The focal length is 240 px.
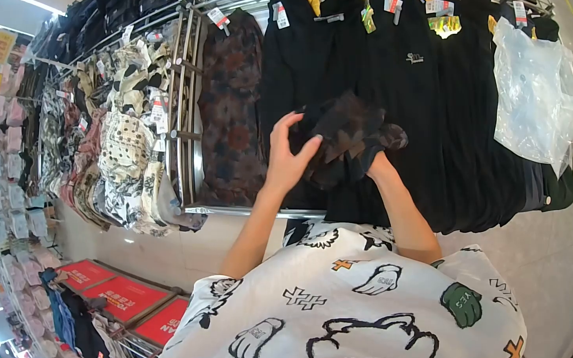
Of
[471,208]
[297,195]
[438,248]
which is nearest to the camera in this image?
[438,248]

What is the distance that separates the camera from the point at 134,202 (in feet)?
2.242

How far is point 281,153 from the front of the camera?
1.394 feet

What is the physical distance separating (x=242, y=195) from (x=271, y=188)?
35.7cm

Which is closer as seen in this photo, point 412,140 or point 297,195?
point 412,140

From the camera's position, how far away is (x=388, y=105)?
60.6 centimetres

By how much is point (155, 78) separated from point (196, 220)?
0.509m

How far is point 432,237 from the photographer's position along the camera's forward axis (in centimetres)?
38.0

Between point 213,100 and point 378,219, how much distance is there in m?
0.636

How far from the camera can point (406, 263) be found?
0.326m

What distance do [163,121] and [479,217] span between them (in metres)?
0.975

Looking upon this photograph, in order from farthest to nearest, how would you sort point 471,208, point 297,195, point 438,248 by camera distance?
1. point 297,195
2. point 471,208
3. point 438,248

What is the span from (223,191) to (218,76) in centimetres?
38.8

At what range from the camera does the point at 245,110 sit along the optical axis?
2.437 feet

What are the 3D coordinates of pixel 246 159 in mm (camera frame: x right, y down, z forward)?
(-127, -59, 748)

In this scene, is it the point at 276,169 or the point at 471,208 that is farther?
the point at 471,208

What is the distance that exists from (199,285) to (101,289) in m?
1.894

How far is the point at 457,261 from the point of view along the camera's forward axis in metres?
0.306

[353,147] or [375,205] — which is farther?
[375,205]

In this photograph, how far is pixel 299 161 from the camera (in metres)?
0.417

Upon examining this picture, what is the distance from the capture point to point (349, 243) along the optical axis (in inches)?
17.11

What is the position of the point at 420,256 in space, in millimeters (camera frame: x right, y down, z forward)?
(237, 143, 369)

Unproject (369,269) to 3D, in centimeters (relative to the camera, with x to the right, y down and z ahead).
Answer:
(13.0, 14.4, 34.6)
